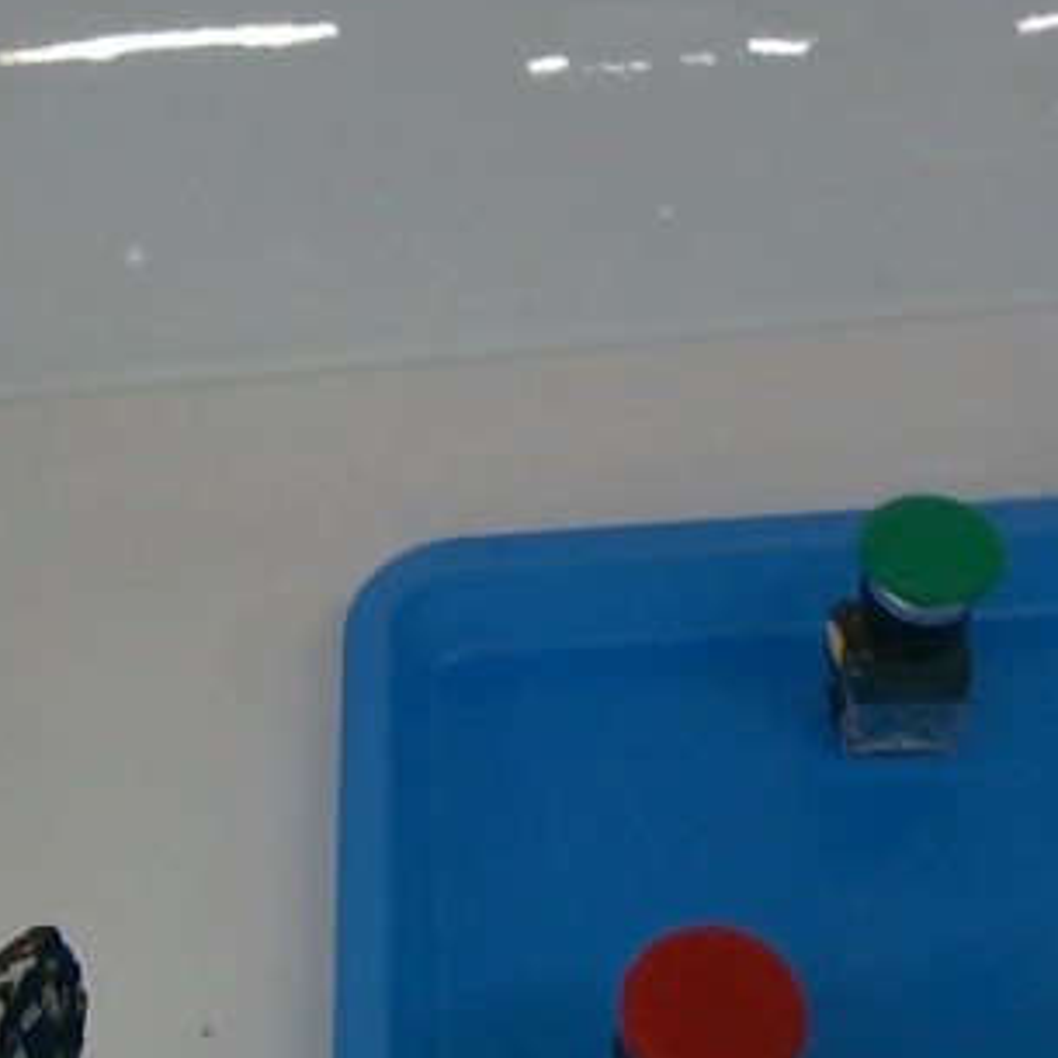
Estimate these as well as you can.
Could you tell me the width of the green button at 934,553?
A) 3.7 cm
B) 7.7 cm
A)
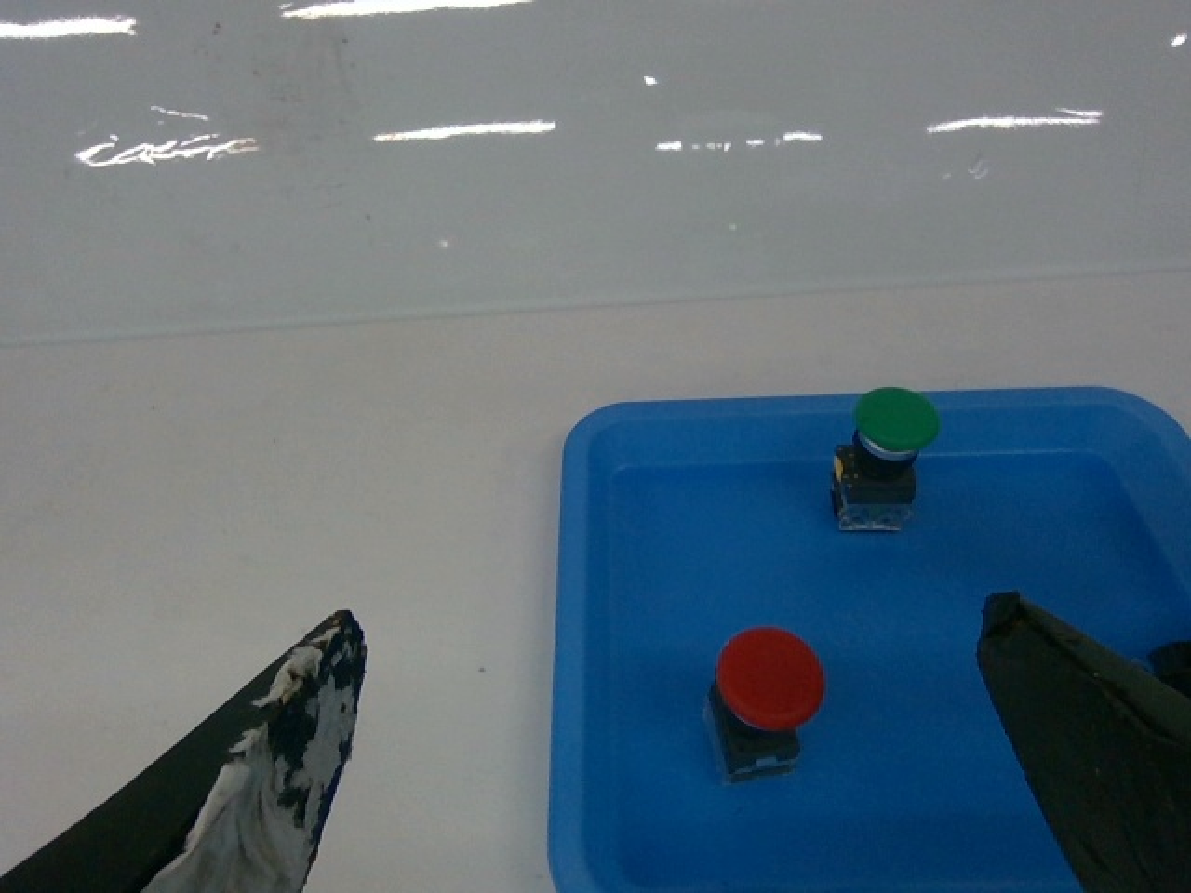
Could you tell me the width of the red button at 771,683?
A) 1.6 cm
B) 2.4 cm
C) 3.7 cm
C)
